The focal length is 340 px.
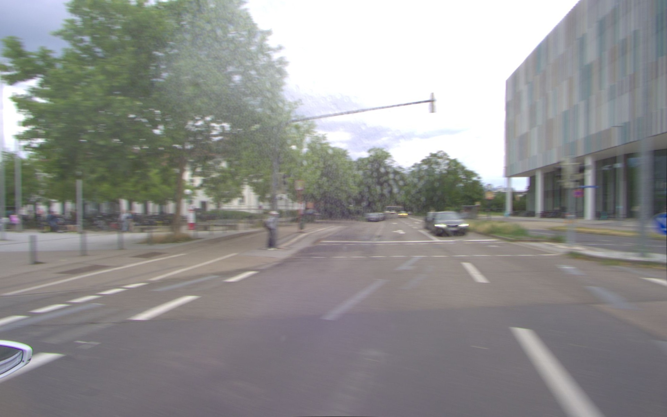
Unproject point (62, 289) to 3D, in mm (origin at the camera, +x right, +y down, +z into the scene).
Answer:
(-5858, 1541, 7357)

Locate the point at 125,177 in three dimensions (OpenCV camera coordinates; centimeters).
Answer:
(-998, -174, 1637)

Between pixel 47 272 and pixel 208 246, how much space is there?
620 centimetres

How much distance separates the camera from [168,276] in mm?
8811

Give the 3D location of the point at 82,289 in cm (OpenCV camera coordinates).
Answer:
(-537, 153, 728)

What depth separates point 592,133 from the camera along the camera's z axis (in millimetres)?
41915

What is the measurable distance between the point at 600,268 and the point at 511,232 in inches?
437

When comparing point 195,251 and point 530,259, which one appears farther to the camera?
point 195,251

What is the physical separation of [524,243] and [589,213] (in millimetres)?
36748

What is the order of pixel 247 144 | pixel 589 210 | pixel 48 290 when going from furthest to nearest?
1. pixel 589 210
2. pixel 247 144
3. pixel 48 290

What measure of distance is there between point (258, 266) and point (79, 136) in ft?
24.7

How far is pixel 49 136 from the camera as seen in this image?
459 inches

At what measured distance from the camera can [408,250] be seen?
14159 mm

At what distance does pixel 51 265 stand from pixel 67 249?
210 inches

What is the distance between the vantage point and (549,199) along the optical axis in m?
70.8

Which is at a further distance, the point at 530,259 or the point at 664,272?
the point at 530,259

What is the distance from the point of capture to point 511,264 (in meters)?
9.50

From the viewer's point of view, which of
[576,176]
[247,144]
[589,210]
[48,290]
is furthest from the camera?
[589,210]

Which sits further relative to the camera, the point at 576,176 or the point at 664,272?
the point at 576,176

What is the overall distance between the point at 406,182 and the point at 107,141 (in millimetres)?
72756

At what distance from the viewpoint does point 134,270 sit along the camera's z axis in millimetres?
9436

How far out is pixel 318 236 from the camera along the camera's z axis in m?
20.0

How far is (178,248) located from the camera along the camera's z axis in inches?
540
